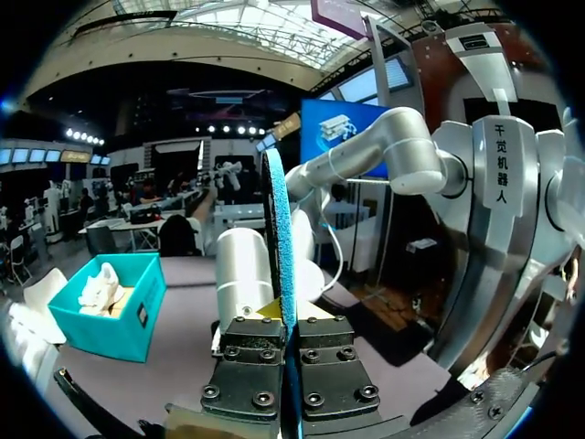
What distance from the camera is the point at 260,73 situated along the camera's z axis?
395.0 cm

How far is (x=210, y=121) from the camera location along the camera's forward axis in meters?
4.41

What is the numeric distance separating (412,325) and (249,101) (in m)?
5.82

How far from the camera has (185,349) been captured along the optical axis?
1.126 ft

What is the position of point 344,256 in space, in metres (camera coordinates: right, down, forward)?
(0.629, 0.385, 2.208)

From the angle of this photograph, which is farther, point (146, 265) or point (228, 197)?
point (228, 197)

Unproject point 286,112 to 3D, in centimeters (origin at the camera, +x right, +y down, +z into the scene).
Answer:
(-12.3, -318.6, 491.5)

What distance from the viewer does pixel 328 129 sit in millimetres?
1427

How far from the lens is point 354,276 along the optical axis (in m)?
2.08

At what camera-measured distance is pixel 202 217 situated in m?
3.03

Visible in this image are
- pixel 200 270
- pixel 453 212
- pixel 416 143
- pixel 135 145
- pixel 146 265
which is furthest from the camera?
pixel 135 145

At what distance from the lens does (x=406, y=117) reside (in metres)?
0.29

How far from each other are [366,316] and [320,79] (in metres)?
6.06

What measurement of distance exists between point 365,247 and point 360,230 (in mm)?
258

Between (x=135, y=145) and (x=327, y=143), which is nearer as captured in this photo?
(x=327, y=143)

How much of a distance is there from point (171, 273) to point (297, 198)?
0.62 metres

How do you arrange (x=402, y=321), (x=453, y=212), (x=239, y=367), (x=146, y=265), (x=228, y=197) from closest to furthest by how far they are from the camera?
1. (x=239, y=367)
2. (x=453, y=212)
3. (x=146, y=265)
4. (x=402, y=321)
5. (x=228, y=197)

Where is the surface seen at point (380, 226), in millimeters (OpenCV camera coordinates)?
(909, 24, 1813)

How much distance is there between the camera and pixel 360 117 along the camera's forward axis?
136.9 cm

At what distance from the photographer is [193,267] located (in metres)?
0.77

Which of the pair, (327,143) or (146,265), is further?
(327,143)

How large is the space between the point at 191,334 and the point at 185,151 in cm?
508.6

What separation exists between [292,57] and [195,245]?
5.23 m
